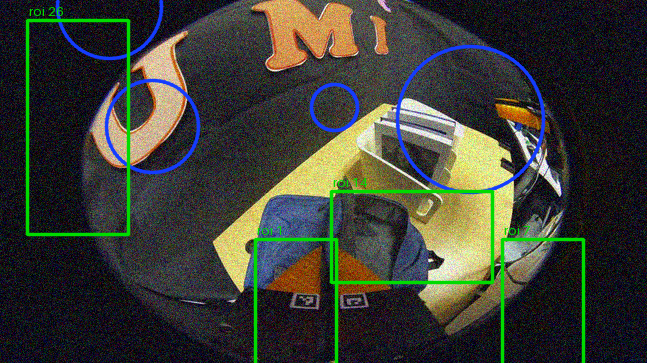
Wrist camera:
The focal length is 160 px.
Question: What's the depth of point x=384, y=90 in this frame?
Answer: 65.3cm

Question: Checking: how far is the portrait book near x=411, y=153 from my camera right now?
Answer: 28.2cm

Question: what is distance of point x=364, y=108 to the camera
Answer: 65.2cm

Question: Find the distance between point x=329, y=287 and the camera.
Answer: 7.9cm

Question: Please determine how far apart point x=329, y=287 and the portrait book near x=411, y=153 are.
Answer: 30.3cm

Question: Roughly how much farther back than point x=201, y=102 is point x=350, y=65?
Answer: 19.5cm

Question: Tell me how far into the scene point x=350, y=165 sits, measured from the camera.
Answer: 53.4cm

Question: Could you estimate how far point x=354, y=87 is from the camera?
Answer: 51.4cm

